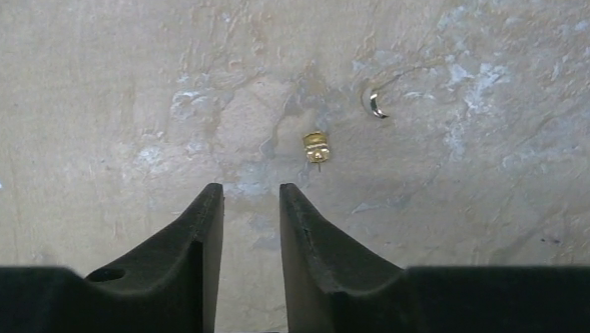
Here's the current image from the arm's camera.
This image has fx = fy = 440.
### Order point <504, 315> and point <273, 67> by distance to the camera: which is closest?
point <504, 315>

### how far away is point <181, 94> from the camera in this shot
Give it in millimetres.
180

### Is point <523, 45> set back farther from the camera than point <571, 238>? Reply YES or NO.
NO

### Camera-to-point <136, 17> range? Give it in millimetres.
168

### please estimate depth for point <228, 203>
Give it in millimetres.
199

